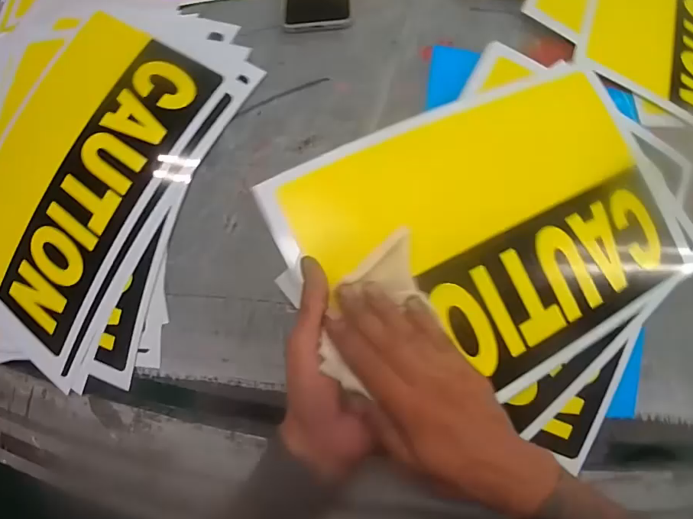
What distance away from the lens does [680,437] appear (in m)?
0.375

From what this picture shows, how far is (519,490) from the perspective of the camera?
0.278 metres

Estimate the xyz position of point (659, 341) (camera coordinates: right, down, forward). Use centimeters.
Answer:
(31.2, 8.0, 39.1)

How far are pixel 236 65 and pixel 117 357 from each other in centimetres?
30.2

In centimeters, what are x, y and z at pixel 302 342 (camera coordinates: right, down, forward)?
(-3.1, 5.8, 32.6)

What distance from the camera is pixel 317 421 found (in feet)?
1.081

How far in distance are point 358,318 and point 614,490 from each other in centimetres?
30.9

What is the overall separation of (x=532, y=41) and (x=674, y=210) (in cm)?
23.2

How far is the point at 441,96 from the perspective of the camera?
1.392 feet

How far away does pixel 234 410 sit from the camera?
0.558m

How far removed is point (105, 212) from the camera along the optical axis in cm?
42.1

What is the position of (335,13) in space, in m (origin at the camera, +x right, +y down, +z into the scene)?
(-0.022, -0.251, 0.435)

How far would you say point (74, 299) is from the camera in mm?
412

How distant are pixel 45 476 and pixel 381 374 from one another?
1.327ft

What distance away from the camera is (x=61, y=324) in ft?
1.345

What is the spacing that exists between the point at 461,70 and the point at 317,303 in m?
0.270

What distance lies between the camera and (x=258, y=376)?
0.411 meters
